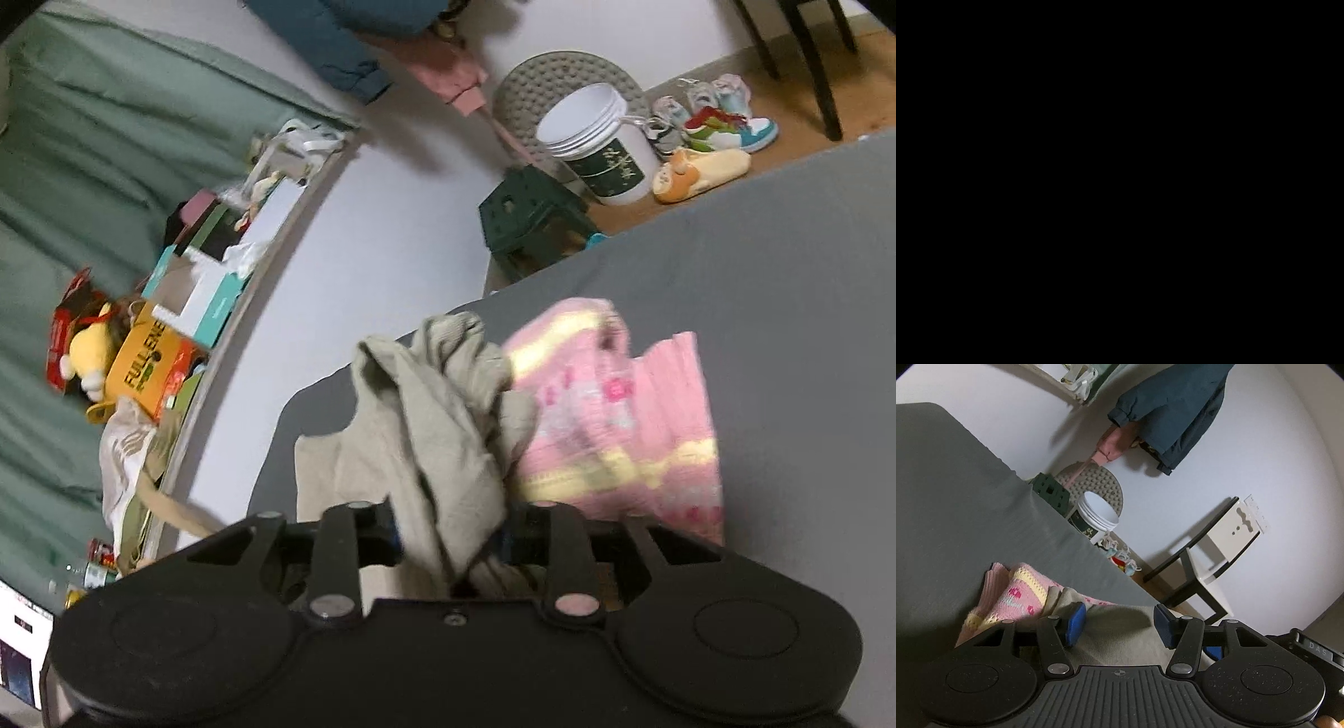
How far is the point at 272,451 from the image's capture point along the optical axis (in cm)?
58.1

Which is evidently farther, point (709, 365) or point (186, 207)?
point (186, 207)

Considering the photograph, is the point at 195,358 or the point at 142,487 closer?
the point at 142,487

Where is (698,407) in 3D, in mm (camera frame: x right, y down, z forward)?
(109, 10, 166)

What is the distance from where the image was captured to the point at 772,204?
0.540ft

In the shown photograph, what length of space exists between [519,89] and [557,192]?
0.37m

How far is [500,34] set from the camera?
896mm

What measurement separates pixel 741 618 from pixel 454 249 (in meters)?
1.16

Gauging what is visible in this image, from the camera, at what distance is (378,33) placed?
0.65 metres

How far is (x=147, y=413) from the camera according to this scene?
0.73 metres

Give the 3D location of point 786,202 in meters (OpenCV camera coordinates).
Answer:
(0.181, -0.101, 0.158)

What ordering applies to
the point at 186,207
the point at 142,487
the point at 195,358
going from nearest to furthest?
the point at 142,487, the point at 195,358, the point at 186,207

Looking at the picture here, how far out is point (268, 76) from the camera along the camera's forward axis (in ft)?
2.56

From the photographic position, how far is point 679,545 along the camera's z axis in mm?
73

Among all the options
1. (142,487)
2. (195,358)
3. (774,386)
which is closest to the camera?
(774,386)

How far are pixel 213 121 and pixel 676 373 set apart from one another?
4.053ft

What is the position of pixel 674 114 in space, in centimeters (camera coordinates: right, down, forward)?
(64.1, -79.4, 90.7)

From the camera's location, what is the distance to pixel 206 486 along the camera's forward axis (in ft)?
1.89

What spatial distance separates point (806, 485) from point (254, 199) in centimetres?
108.1

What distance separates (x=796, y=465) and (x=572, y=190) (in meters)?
1.18

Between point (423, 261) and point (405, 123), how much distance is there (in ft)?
1.48

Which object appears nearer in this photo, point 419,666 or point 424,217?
point 419,666

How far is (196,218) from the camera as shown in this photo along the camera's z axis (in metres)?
0.95
